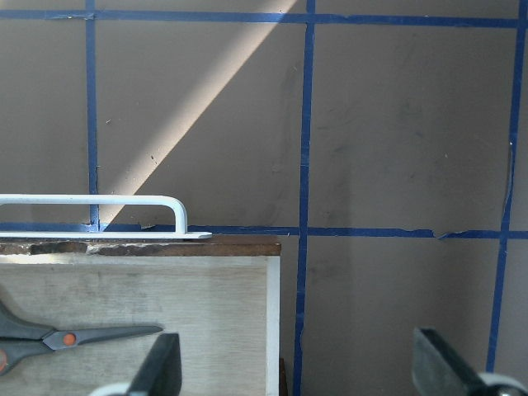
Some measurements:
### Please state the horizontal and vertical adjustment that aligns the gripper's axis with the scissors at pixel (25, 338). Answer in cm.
22 cm to the left, 8 cm down.

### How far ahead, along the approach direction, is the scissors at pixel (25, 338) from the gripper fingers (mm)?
161 mm.

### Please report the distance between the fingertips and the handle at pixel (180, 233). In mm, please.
166 mm.

